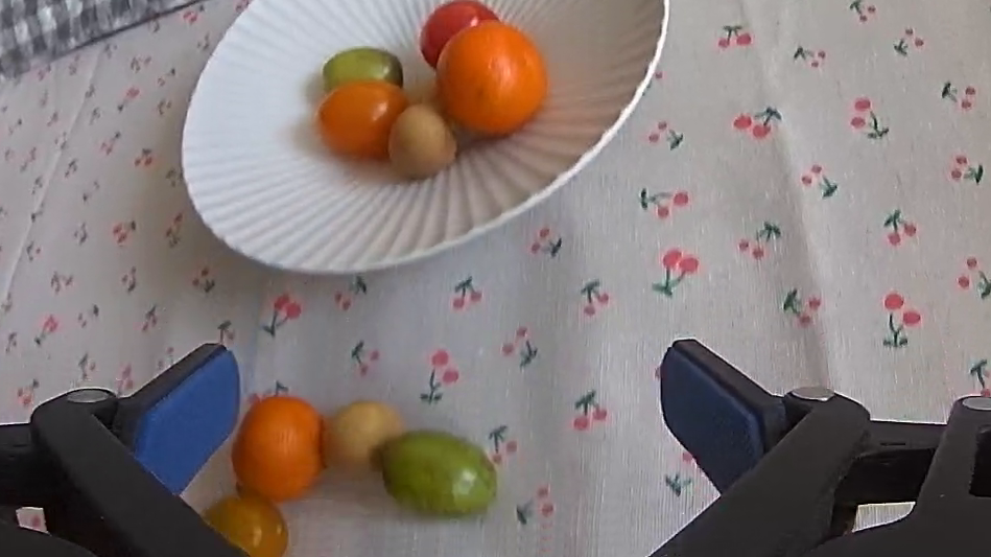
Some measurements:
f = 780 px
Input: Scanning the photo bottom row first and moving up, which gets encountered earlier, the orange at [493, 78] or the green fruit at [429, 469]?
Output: the green fruit
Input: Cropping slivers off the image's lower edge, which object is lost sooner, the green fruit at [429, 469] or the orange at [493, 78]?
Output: the green fruit
